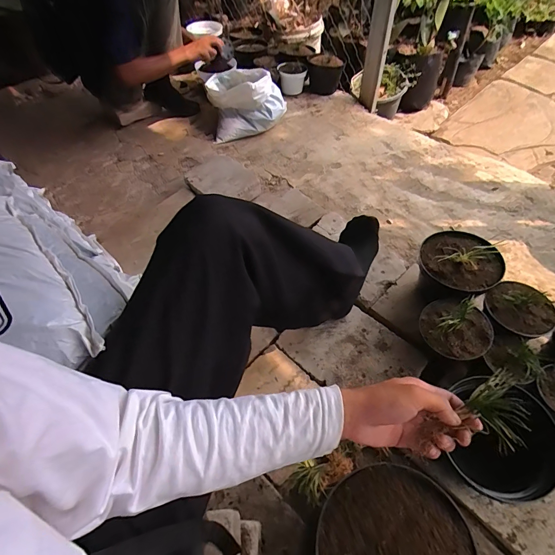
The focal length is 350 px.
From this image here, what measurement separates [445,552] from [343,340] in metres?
0.44

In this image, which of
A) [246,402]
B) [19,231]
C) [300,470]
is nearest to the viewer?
[246,402]

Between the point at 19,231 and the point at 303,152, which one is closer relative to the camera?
the point at 19,231

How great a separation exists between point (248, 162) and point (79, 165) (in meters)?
0.68

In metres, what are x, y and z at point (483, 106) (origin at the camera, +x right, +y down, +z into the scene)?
(1.118, -0.927, 1.877)

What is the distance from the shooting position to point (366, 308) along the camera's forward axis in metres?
0.84

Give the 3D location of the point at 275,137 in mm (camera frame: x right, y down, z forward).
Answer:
(-7, -552, 1365)

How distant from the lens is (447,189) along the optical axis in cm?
116.6

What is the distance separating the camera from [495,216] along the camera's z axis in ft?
3.54

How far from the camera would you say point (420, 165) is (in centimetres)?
125.1

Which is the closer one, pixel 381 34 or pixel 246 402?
pixel 246 402

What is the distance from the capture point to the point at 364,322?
0.81m

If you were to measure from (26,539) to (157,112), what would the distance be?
1563mm

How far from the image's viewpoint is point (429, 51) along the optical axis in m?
1.61

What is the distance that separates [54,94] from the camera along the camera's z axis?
1730 mm

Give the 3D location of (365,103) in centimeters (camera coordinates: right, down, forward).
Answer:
(38.2, -75.2, 149.7)

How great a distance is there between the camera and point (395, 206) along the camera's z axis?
113.0cm

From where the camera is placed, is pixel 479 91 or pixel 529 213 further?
pixel 479 91

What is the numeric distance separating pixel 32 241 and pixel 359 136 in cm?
123.0

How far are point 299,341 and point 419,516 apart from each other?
43.5 cm

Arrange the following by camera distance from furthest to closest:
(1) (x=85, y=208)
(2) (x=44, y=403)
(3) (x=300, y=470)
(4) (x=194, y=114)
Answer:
1. (4) (x=194, y=114)
2. (1) (x=85, y=208)
3. (3) (x=300, y=470)
4. (2) (x=44, y=403)

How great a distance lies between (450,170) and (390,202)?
29.0cm

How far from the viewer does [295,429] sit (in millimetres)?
362
